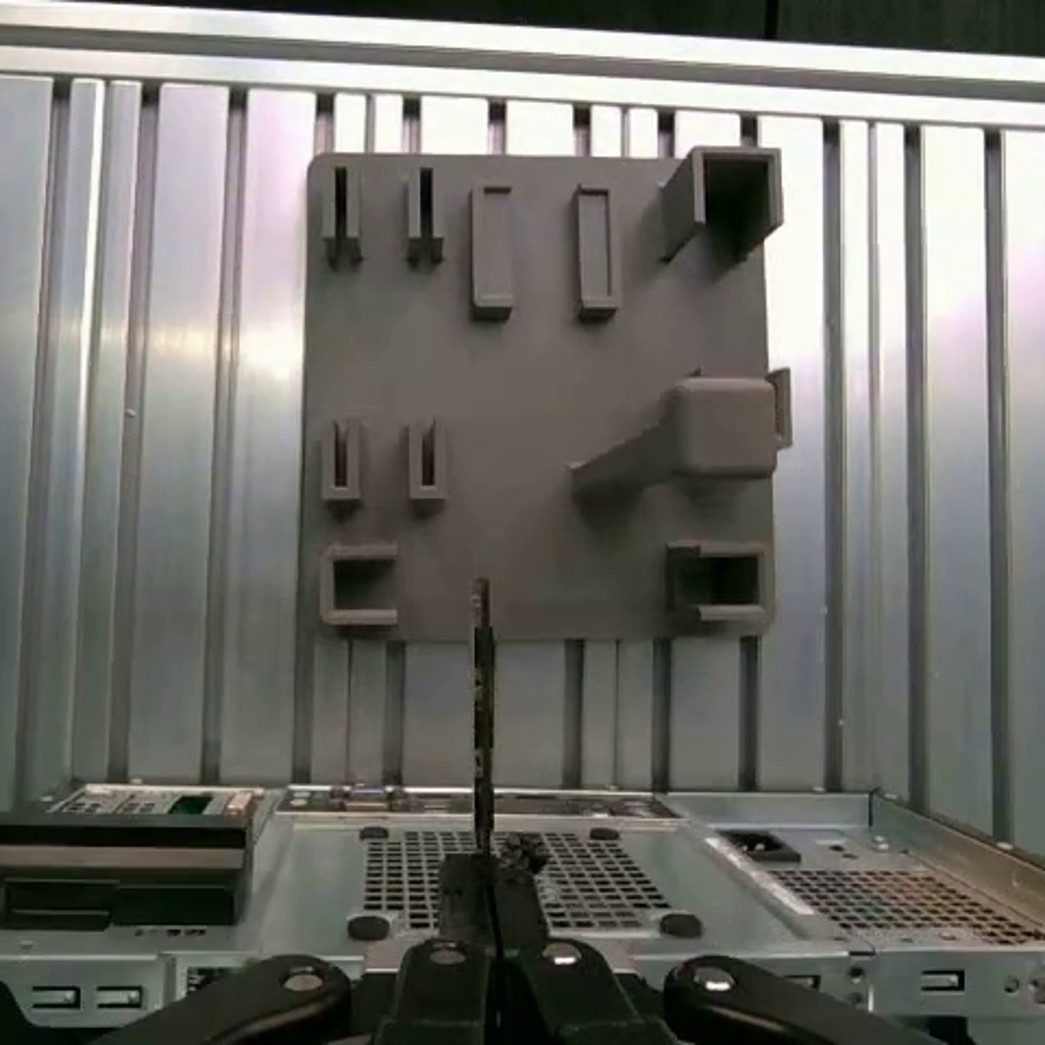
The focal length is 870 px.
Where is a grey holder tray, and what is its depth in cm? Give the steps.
Pixel: (547, 412)
Opposite edges: (545, 160), (545, 636)
Size in the image = 636 - 160 = 476 px
Physical size ≈ 21.3 cm
Distance = focal length * physical size / size in the image = 870 * 21.3 / 476 = 38.9 cm
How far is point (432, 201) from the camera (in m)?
0.37
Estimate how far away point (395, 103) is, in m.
0.39
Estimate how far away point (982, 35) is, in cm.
126.8
